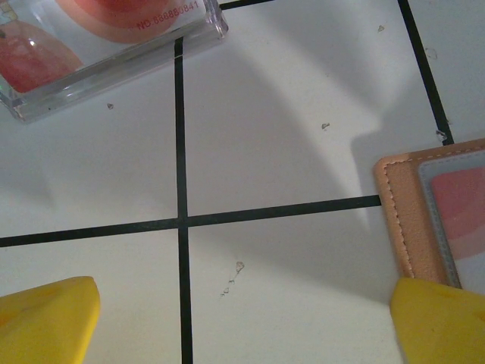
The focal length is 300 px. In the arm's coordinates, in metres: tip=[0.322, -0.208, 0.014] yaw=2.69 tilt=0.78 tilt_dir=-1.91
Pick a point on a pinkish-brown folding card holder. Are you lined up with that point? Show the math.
Pinkish-brown folding card holder: at (402, 220)
Where the gripper would land if it went straight down: (248, 291)
Offset right in the picture ≈ 0.052 m
Offset up in the picture ≈ 0.022 m
Picture right, in the arm's axes = (cos(yaw), sin(yaw)) = (cos(2.69), sin(2.69)) = (-0.900, 0.436)
Picture up, in the arm's axes = (-sin(yaw), cos(yaw)) = (-0.436, -0.900)
Move = offset right × picture right + offset up × picture up = 0.052 × (-0.900, 0.436) + 0.022 × (-0.436, -0.900) = (-0.056, 0.003) m
Target = tip + move = (0.322, -0.208) + (-0.056, 0.003) = (0.266, -0.205) m
Distance to move = √((-0.056)² + 0.003²) = 0.056 m
Lined up (within 0.02 m)? 0.056 ≥ 0.02, so no
